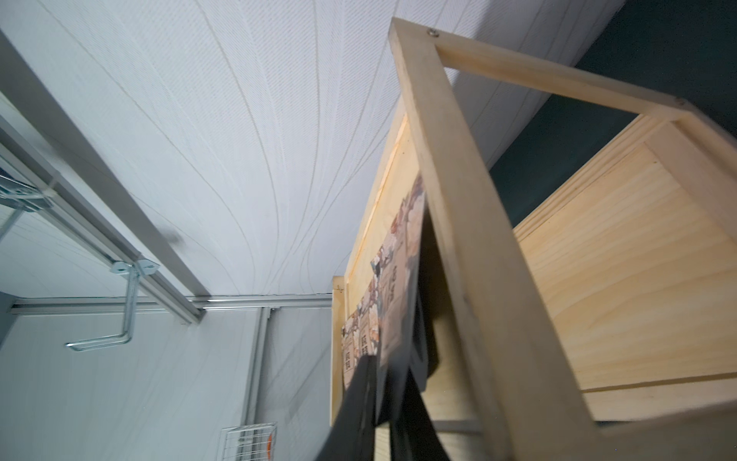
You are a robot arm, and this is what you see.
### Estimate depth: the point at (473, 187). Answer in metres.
0.082 m.

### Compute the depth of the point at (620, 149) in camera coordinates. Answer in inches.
8.5 in.

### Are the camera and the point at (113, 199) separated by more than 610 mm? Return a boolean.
False

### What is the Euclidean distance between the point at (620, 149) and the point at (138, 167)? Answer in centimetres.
55.1 cm.

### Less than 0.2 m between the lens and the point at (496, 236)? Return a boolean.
True

